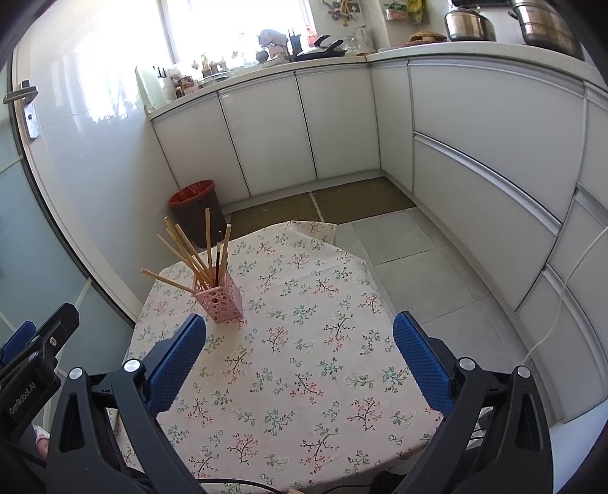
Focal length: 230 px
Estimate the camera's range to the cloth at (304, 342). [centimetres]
41 centimetres
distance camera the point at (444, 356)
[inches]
3 inches
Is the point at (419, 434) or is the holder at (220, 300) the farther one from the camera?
The holder at (220, 300)
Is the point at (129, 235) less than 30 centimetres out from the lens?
No
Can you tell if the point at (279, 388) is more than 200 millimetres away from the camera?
Yes
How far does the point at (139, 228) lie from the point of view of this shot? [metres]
0.80 metres
